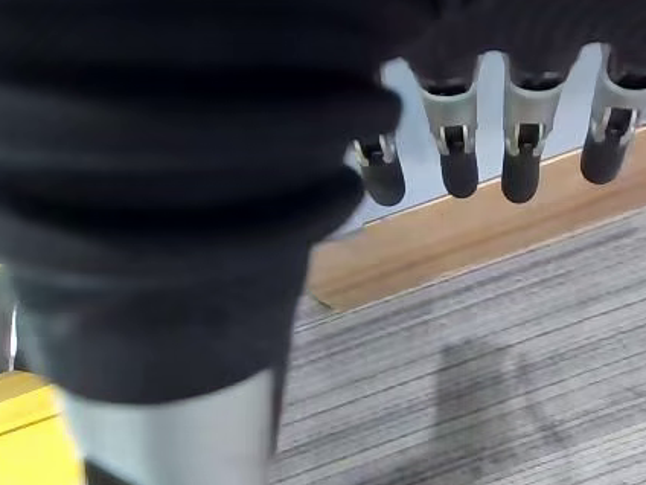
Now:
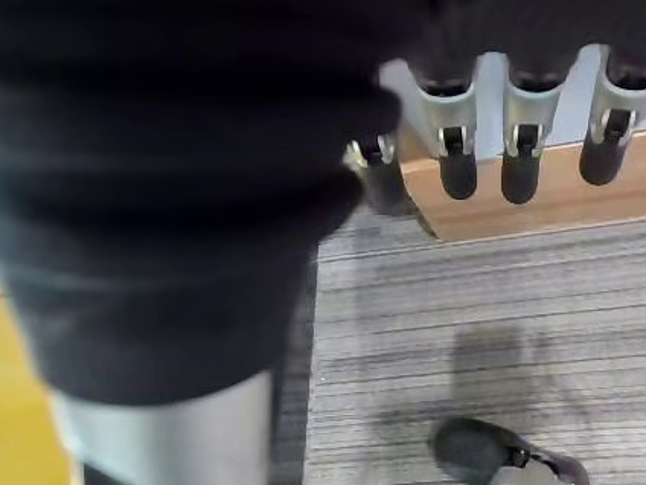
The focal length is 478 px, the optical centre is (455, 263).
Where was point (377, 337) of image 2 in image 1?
[289, 429]
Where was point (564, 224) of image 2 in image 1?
[458, 268]
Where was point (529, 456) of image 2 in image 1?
out of view
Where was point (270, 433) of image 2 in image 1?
on the gripper
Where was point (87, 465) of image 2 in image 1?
on the gripper
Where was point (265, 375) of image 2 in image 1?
on the gripper
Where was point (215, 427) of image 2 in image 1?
on the gripper
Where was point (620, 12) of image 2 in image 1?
on the gripper
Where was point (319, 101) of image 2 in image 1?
on the gripper
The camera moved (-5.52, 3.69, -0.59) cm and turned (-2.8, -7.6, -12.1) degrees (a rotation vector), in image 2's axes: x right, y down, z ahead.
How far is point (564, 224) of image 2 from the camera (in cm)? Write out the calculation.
In image 1: (458, 268)
Lens distortion: small
Without the rotation = (458, 268) rotated by (2.8, 7.6, 12.1) degrees = (523, 252)
Shift in x = 523 - 564 = -41 px
Pixels from centre = 523 - 455 = 68 px
Depth = (focal length * move right - pixels from centre * move ahead) / shift = (478 * (-5.52) - 68 * (-0.59)) / (-41) = (-2638.56 - (-40.12)) / (-41) = -2598.44 / (-41) = 63.4 cm
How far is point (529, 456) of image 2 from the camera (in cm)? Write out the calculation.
In image 1: out of view, so can't triangulate
Estimated depth: about 52.0 cm
